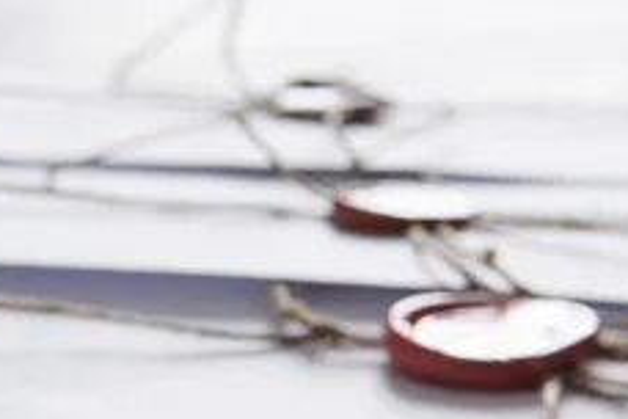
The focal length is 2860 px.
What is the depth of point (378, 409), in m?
0.486
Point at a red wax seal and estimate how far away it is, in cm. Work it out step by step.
Pixel: (486, 337)
Edges: (384, 340), (599, 332)
Apparent size = sqrt((599 - 384)^2 + (340 - 332)^2) = 215 px
True size: about 3.7 cm
Distance from the camera = focal length * true size / apparent size = 2860 * 3.7 / 215 = 49.2 cm
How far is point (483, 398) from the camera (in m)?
0.489
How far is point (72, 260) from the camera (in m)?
0.546
